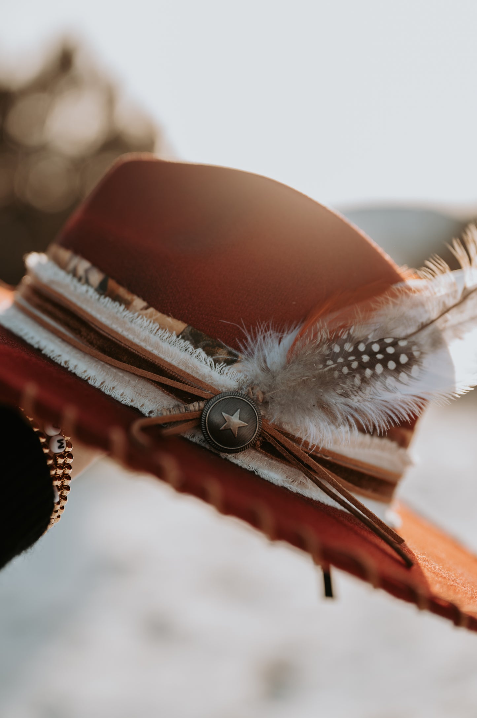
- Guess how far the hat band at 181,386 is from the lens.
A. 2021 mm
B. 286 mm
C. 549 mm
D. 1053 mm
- B
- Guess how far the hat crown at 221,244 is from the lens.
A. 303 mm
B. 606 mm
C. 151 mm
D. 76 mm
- A
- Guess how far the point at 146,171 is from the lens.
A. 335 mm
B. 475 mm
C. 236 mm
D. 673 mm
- A
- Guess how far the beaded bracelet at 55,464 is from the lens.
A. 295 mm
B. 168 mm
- A
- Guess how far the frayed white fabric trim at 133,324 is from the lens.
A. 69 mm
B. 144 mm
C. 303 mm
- C
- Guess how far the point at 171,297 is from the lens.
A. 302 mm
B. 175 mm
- A
